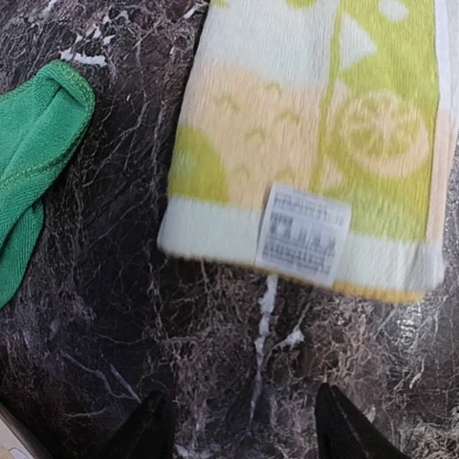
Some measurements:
Pushed sideways the short way to the frame's border, which border does the lime towel @ (x=329, y=99) hit, right or left?
1: right
2: left
1: right
Suppose the image is cut down the middle and the two halves trade places. Would the part of the plain green towel @ (x=7, y=147) then sit in the right-hand half?
1: no
2: yes
2: yes
Left or right: which direction should I push the lime towel @ (x=329, y=99) to widen its gap from the photo's centre line?
1: left
2: right
2: right
